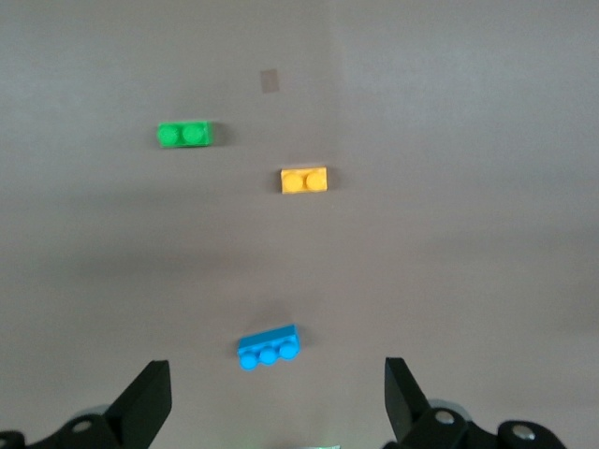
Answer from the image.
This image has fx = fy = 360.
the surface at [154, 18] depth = 473 mm.
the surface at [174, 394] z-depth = 626 mm.
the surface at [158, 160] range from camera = 522 mm.
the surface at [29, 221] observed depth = 536 mm.
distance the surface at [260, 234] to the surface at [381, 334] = 267 mm.
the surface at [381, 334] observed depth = 613 mm.
